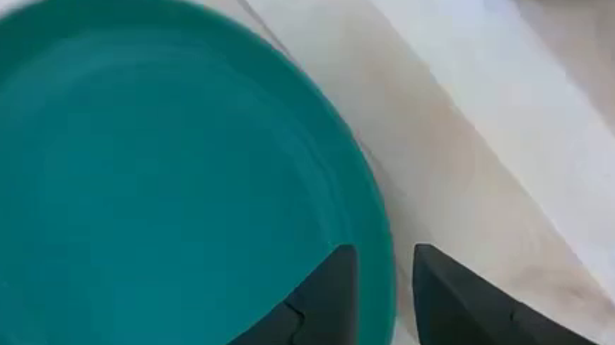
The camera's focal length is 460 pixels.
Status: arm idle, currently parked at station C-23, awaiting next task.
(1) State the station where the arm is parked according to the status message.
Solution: Station C-23
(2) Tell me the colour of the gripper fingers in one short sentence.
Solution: The gripper fingers are black.
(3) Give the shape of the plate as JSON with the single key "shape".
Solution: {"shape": "round"}
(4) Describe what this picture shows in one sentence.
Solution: A round teal plate, partly out of frame, sits on a pale wood-grain surface, with the dark tips of a gripper at the bottom edge.
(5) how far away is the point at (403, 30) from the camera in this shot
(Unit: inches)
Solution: approx. 8.0 inches
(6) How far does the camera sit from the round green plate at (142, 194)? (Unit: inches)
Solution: approx. 9.5 inches
